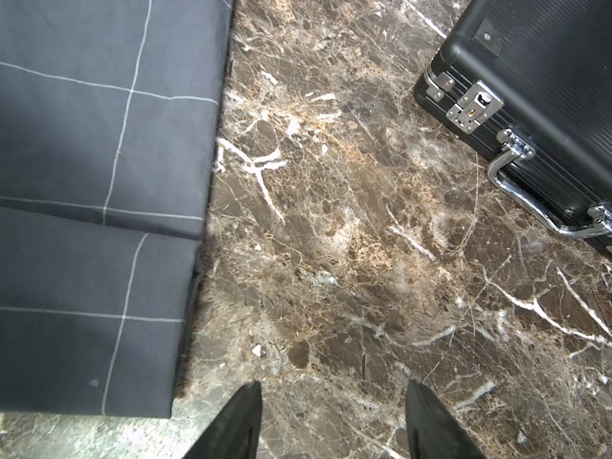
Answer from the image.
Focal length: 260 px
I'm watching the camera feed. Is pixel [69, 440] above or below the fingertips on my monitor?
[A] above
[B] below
B
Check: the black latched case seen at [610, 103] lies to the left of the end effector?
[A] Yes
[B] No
B
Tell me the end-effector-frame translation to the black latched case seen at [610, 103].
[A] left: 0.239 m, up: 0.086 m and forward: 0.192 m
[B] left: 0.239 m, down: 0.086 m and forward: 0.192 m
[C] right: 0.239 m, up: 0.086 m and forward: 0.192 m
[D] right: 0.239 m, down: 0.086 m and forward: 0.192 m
C
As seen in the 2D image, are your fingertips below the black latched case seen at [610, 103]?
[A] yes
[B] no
A
